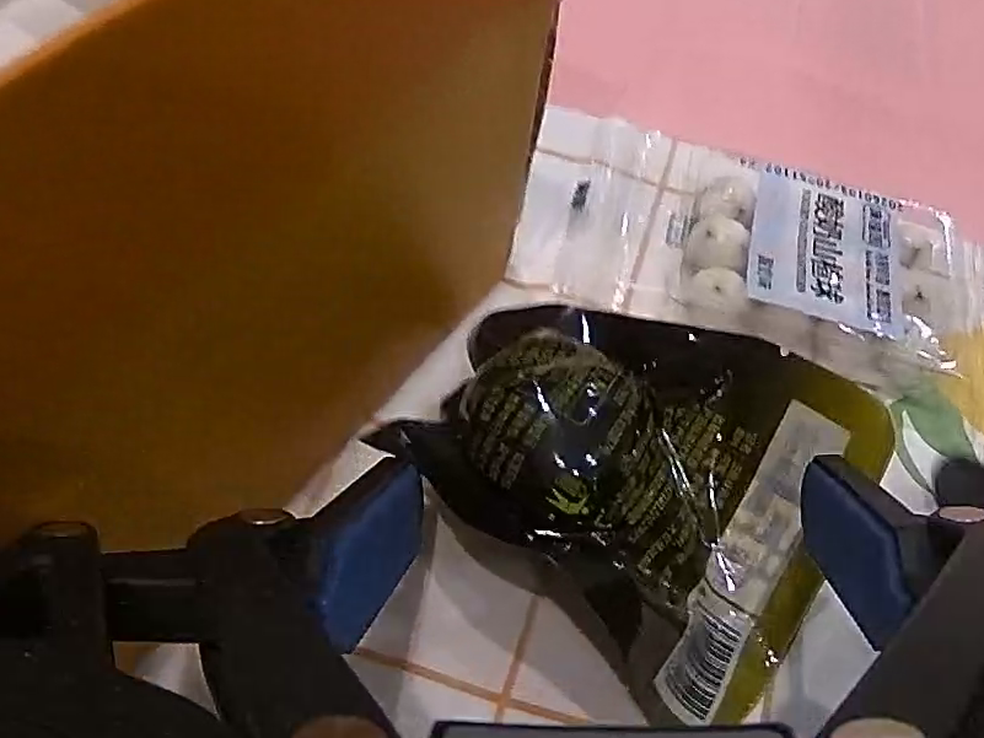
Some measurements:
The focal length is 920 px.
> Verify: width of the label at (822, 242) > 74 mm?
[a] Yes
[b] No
b
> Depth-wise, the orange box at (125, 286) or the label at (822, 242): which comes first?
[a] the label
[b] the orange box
b
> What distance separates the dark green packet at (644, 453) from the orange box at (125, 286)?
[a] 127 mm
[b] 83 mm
b
